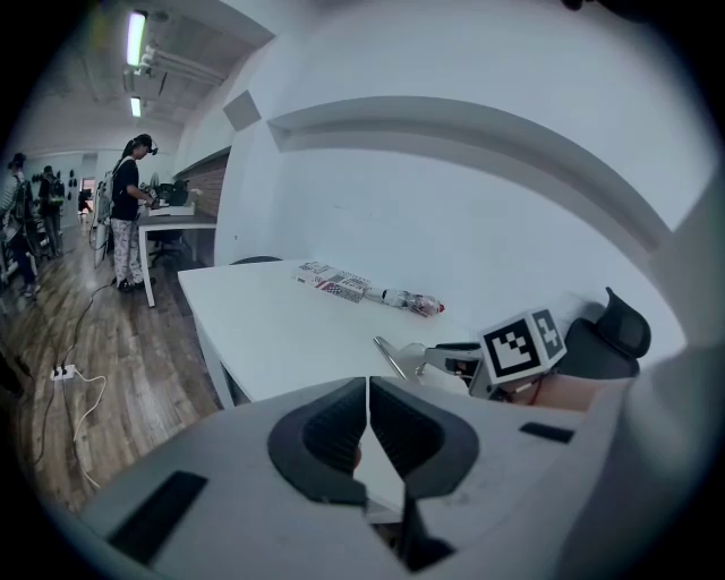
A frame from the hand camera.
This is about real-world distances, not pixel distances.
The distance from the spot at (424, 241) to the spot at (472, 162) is 35.2cm.
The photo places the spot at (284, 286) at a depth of 50.4cm.
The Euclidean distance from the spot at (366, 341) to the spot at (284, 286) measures 31.1cm.
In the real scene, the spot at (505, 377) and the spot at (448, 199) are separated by 60.1cm, point to point.
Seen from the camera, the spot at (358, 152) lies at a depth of 64.7cm.
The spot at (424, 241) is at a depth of 61.2cm.
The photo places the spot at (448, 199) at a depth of 54.0cm.
